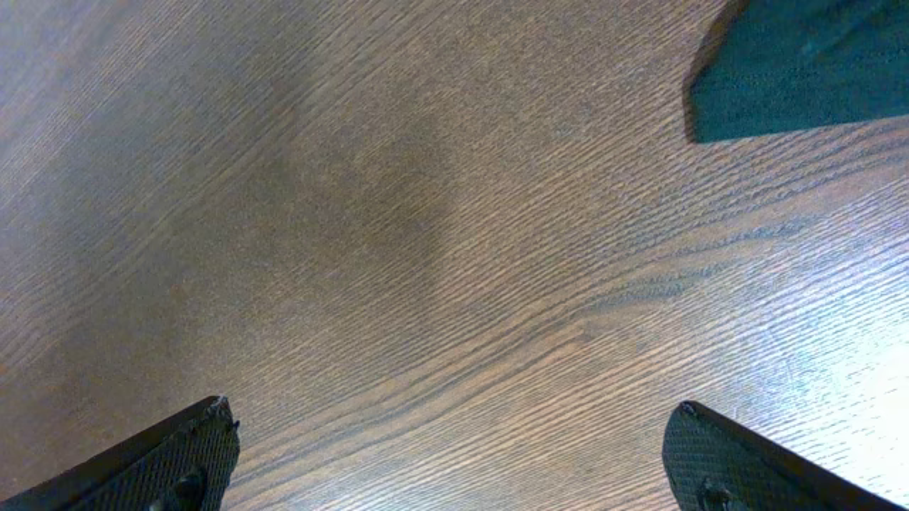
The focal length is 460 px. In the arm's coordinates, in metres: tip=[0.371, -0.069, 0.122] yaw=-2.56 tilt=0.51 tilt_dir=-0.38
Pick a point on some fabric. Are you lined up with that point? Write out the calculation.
Fabric: pixel (810, 68)
Going straight down, the gripper lands at: (535, 321)
Gap right in the image ≈ 0.108 m
Gap up in the image ≈ 0.107 m
Image right, in the arm's axes = (cos(yaw), sin(yaw)) = (cos(-2.56), sin(-2.56)) = (-0.836, -0.549)
Image up, in the arm's axes = (-sin(yaw), cos(yaw)) = (0.549, -0.836)
Move = gap right × image right + gap up × image up = 0.108 × (-0.836, -0.549) + 0.107 × (0.549, -0.836) = (-0.032, -0.149) m
Target = tip + move = (0.371, -0.069) + (-0.032, -0.149) = (0.339, -0.218) m
Length of the move = √((-0.032)² + (-0.149)²) = 0.152 m
Lined up (within 0.02 m)? 0.152 ≥ 0.02, so no
